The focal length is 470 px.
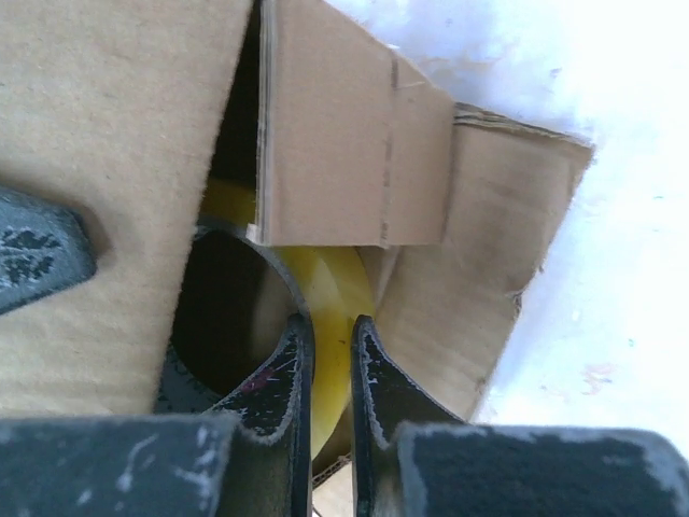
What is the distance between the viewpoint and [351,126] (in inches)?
4.15

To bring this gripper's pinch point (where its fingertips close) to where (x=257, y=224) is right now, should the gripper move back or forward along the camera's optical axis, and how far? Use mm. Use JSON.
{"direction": "back", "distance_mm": 62}

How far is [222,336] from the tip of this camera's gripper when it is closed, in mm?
44

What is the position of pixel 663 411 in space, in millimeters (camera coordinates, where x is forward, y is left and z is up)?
(147, -103, -50)

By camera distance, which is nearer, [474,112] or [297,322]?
[297,322]

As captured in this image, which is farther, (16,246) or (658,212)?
(658,212)

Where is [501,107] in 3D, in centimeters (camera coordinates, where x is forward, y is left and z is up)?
(16.2, -5.5, 5.3)

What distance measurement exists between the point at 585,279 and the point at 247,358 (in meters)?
0.119

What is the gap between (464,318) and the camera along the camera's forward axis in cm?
17.4

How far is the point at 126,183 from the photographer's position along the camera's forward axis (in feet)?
0.268

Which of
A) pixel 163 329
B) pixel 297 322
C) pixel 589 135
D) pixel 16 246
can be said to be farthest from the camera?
pixel 589 135

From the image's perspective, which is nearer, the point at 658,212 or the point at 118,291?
the point at 118,291

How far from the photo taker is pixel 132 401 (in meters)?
0.098

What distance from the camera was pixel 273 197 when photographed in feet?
0.285

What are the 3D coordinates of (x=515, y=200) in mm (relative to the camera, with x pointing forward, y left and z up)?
(160, -59, 20)

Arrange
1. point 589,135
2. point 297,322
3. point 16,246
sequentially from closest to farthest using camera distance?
1. point 16,246
2. point 297,322
3. point 589,135

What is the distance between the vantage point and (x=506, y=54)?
15.9 centimetres

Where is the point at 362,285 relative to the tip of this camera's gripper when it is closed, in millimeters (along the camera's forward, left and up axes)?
(-2, -8, 13)

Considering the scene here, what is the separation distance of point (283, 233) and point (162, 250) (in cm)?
2.3

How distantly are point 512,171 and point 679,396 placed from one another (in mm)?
89

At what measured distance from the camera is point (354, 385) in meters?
0.090

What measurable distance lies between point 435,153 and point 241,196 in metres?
0.062

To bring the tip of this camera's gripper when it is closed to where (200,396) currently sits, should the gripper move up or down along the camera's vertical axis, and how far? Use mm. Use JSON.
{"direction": "down", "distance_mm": 27}

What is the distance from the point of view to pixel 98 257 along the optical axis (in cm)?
8.4

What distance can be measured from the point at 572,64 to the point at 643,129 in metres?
0.031

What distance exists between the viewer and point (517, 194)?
0.159 metres

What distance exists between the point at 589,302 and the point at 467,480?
144 millimetres
